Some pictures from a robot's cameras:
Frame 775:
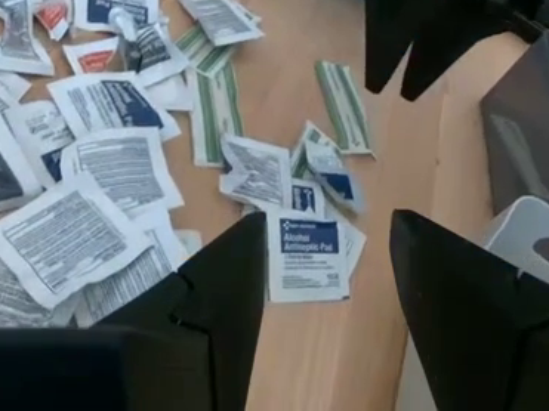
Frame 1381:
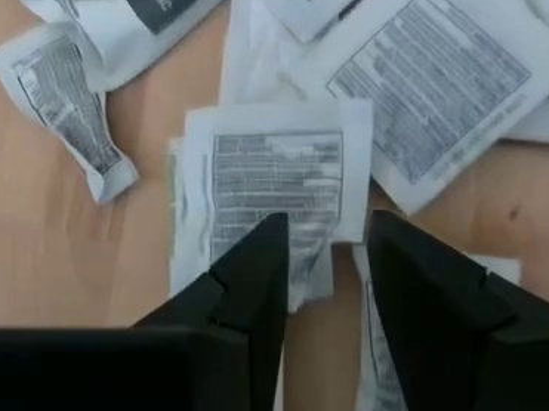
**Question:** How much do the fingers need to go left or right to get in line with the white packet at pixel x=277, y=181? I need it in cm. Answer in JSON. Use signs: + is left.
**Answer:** {"left_cm": 1.2}

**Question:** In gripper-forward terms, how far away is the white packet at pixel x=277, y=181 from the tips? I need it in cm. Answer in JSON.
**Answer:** {"value_cm": 1.6}

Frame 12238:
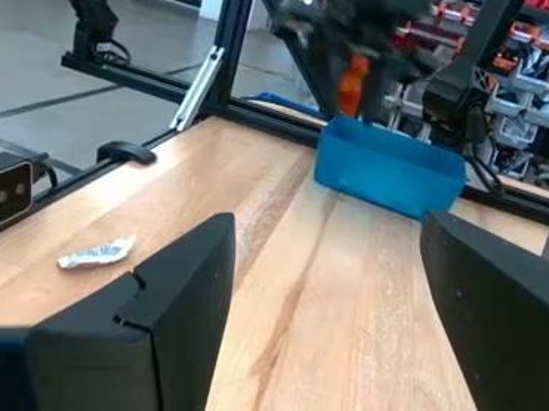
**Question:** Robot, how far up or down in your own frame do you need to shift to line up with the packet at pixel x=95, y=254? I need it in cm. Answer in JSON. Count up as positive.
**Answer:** {"up_cm": -15.0}

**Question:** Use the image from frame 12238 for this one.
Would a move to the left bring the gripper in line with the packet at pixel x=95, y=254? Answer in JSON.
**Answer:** {"value": true}

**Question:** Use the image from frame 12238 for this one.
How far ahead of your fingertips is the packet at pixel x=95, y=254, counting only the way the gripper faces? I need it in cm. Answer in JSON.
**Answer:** {"value_cm": 21.5}

